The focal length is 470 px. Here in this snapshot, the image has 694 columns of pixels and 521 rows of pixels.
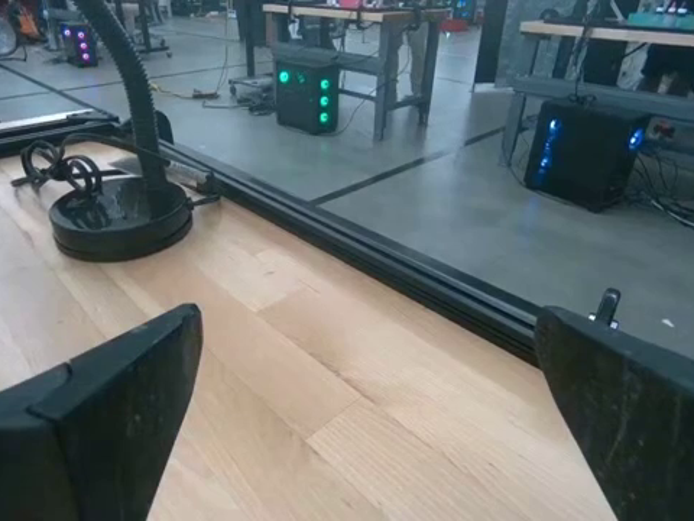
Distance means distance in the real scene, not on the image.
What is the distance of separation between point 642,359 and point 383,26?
11.101 feet

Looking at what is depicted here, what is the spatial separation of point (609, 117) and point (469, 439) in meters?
2.367

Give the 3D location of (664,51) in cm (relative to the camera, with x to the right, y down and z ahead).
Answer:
(144.0, -95.0, 220.1)

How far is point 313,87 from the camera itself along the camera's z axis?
3284 millimetres

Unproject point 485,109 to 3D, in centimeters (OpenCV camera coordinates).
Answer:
(113.7, -125.1, 394.8)

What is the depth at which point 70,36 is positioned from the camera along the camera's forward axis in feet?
15.255

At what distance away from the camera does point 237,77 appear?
4.276m

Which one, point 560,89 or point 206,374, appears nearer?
point 206,374

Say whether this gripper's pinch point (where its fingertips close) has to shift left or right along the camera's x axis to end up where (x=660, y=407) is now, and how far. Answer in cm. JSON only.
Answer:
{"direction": "right", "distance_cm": 4.3}

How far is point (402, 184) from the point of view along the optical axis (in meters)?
2.639

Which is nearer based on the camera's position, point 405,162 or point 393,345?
point 393,345

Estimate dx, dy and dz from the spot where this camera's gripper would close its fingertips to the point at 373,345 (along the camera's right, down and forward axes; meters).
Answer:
(0.014, 0.040, 0.220)

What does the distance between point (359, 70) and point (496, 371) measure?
3.225 m

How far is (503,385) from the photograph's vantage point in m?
0.302

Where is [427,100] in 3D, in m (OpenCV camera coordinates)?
(0.641, -1.288, 3.823)

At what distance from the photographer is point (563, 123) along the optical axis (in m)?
2.349

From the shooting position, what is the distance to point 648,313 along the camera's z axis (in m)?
1.719

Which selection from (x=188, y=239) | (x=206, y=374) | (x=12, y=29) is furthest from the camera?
(x=12, y=29)

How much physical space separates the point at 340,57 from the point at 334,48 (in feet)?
1.372

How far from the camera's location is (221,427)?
0.261 m

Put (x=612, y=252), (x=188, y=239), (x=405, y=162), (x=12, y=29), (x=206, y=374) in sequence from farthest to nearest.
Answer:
(x=12, y=29) → (x=405, y=162) → (x=612, y=252) → (x=188, y=239) → (x=206, y=374)

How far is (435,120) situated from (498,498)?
3663 millimetres

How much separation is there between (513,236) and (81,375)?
88.37 inches

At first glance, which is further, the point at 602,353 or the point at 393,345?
the point at 393,345

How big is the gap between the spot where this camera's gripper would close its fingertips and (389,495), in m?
0.158

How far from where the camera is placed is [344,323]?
34.8 centimetres

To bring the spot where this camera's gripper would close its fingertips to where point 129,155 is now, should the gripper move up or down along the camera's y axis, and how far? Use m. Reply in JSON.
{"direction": "up", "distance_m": 0.166}
